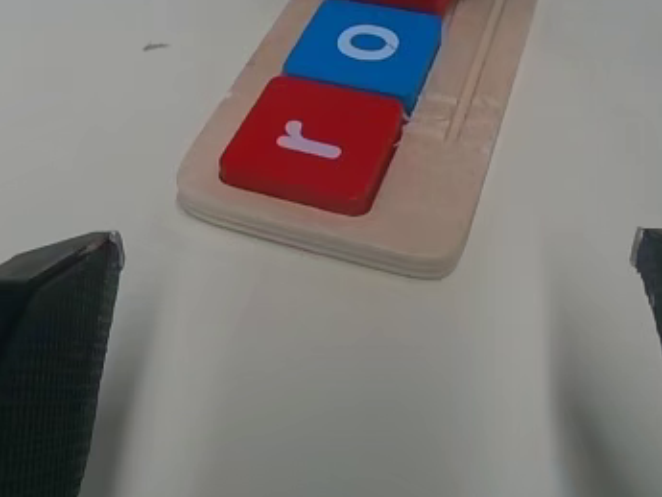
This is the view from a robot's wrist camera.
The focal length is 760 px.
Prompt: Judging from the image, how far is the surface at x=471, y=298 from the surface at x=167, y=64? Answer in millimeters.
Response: 97 millimeters

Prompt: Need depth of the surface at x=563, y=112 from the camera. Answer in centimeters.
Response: 17.0 centimeters

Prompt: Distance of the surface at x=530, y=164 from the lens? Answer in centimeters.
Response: 16.1 centimeters

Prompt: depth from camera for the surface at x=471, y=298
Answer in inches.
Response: 5.5 inches

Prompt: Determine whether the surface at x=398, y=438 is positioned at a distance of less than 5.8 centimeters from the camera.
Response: Nope

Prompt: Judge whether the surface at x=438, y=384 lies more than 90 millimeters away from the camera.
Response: Yep

